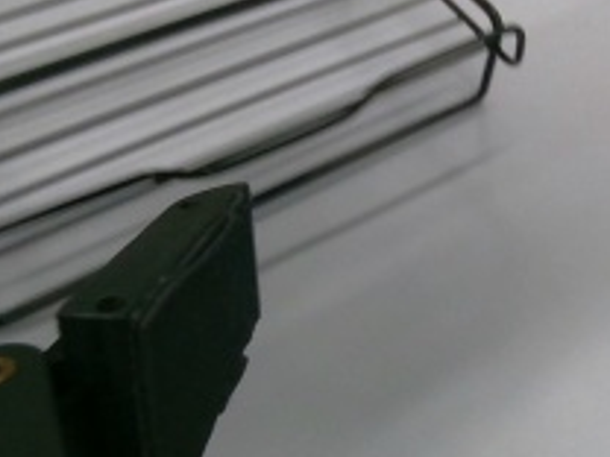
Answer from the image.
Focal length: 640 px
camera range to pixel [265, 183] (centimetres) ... 24.9
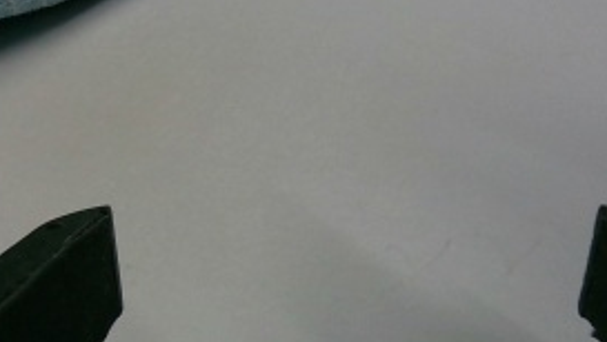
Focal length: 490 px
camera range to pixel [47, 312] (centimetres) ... 7.1
